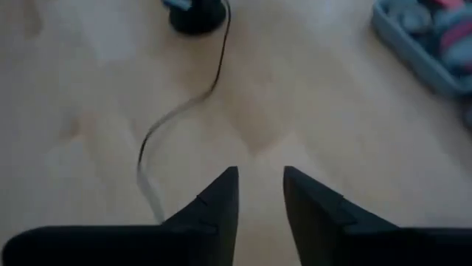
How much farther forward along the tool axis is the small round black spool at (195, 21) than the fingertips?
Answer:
It's 19.6 centimetres.
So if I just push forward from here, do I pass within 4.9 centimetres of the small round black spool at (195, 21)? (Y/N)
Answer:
N.
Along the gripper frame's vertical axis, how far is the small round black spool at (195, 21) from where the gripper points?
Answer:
It's 7.9 centimetres up in the gripper's frame.
